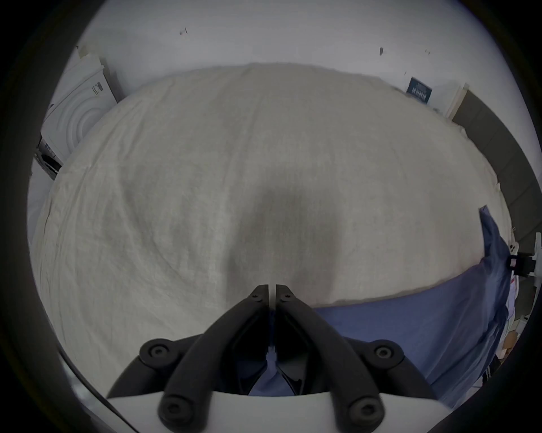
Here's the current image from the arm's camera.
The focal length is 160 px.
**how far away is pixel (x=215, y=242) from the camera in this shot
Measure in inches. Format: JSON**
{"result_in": 5.2}

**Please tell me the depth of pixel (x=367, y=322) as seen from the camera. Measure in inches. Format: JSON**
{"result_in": 4.0}

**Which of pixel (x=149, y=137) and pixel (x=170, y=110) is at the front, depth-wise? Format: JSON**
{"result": "pixel (x=149, y=137)"}

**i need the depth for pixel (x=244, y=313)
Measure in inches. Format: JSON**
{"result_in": 2.9}

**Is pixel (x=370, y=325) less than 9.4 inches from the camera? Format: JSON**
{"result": true}

